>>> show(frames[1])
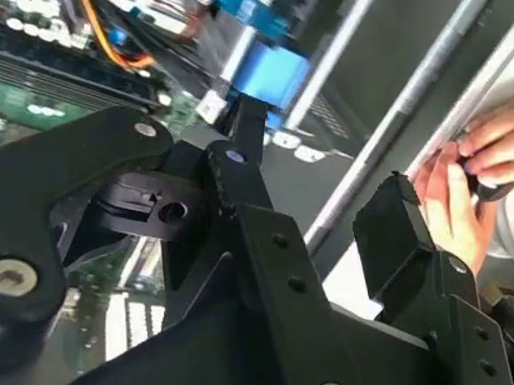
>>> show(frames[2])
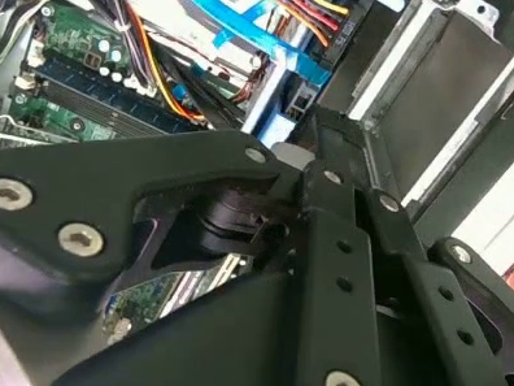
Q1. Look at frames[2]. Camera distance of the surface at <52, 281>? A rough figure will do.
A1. around 7 centimeters

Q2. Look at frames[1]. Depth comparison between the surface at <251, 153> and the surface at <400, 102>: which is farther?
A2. the surface at <400, 102>

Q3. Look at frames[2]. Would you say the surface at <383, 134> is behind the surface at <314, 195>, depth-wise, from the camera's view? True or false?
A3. true

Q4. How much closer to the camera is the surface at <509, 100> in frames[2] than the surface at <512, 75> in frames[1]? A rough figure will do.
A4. 26 centimeters

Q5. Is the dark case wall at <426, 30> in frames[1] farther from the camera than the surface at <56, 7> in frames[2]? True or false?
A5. false

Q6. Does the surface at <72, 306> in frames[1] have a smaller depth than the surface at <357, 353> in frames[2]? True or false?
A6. false

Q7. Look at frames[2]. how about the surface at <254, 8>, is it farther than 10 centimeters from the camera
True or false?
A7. true

